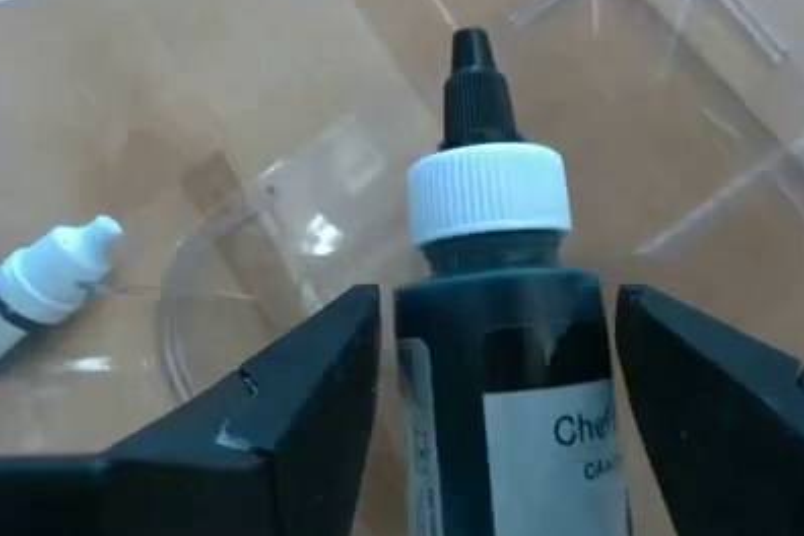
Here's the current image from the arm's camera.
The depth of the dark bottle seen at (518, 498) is 8 cm.
